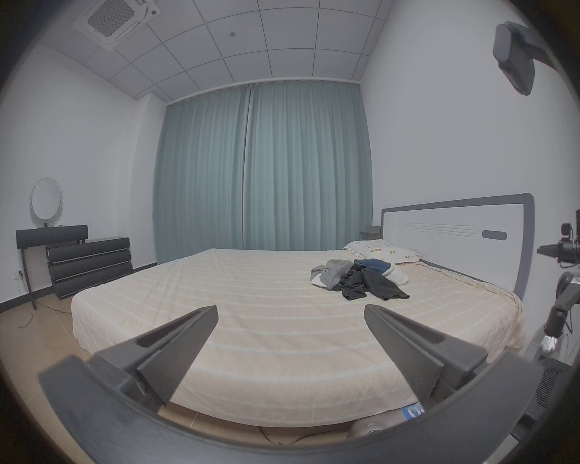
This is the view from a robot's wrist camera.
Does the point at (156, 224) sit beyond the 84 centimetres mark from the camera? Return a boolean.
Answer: true
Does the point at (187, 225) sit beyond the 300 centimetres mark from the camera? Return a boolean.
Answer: false
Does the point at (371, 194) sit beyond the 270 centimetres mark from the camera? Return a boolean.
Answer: false
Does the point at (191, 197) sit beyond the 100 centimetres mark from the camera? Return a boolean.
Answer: true
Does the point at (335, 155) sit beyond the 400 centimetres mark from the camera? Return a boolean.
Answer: false
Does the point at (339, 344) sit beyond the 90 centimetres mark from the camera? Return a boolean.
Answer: false
